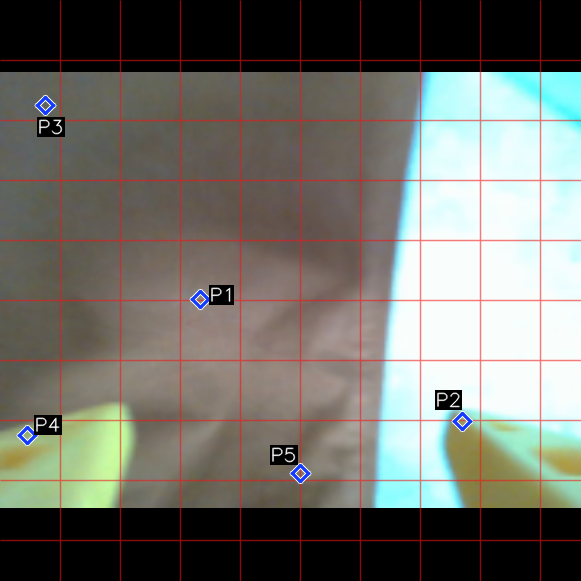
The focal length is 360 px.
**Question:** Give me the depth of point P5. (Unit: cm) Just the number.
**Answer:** 17.3

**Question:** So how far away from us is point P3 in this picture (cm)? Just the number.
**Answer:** 12.3

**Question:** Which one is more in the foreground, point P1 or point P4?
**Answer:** point P4

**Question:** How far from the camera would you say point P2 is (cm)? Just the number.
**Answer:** 8.6

